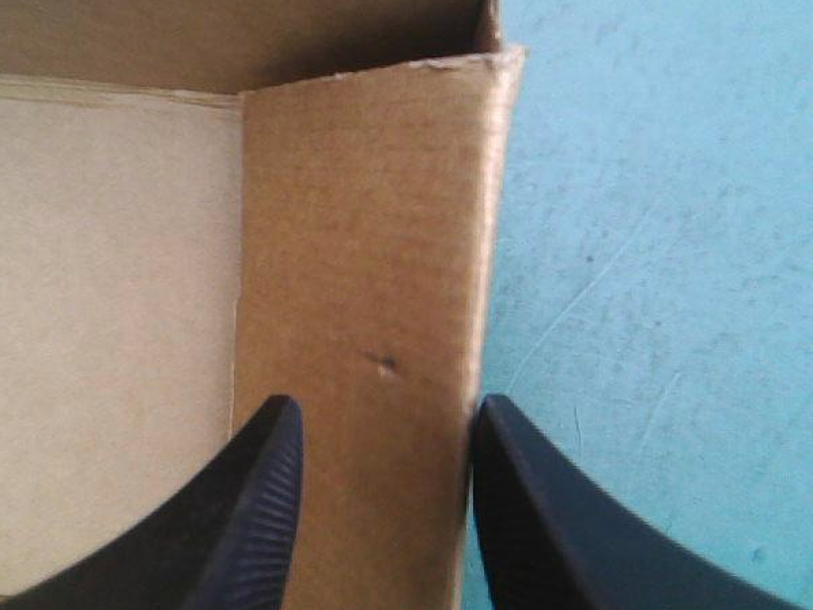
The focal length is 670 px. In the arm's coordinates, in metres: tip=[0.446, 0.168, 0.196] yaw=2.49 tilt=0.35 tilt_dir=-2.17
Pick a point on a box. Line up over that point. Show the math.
Box: pixel (222, 180)
Where the gripper would land: (385, 359)
Offset right in the image ≈ -0.054 m
Offset up in the image ≈ 0.058 m
Image right, in the arm's axes = (cos(yaw), sin(yaw)) = (cos(2.49), sin(2.49)) = (-0.795, 0.606)
Image up, in the arm's axes = (-sin(yaw), cos(yaw)) = (-0.606, -0.795)
Move = offset right · image right + offset up · image up = -0.054 · (-0.795, 0.606) + 0.058 · (-0.606, -0.795) = (0.008, -0.079) m
Target = tip + move = (0.446, 0.168) + (0.008, -0.079) = (0.454, 0.089) m
Distance to move = √(0.008² + (-0.079)²) = 0.079 m
Lined up to begin with (within 0.02 m)? 0.079 ≥ 0.02, so no
